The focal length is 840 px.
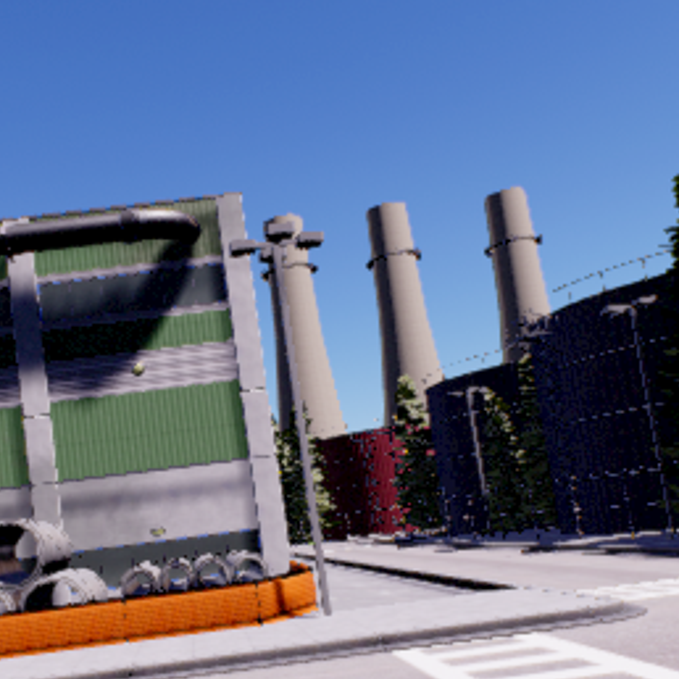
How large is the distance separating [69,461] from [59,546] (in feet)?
15.8

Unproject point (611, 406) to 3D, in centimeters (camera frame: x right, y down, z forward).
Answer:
(1343, 375, 4585)

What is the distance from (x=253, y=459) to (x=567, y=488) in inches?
950

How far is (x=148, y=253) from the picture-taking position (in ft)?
103

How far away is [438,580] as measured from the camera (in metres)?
29.8

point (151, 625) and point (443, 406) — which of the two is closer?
point (151, 625)

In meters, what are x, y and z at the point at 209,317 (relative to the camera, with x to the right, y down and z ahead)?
(-5.01, -0.73, 31.33)

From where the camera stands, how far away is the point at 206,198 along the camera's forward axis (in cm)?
3223

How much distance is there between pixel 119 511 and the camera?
95.3 feet

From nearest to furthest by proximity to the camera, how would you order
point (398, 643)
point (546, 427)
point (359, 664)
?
point (359, 664) < point (398, 643) < point (546, 427)

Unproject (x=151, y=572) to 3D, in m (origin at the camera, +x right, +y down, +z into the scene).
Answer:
(-5.48, 6.77, 23.22)

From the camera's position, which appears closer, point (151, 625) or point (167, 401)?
point (151, 625)

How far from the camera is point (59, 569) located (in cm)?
2577

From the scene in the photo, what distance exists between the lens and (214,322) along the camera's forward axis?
1233 inches

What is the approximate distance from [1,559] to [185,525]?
6.93 m

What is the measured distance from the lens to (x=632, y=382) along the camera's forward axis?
45.1 m

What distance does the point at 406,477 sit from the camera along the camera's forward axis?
77.8 meters

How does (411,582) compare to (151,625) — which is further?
(411,582)

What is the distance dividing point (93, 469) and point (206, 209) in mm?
10718

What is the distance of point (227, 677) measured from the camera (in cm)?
1488

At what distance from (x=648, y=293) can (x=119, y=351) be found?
27.3m

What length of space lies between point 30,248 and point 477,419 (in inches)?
1719

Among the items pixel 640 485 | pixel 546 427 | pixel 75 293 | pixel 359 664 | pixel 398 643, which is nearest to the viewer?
pixel 359 664
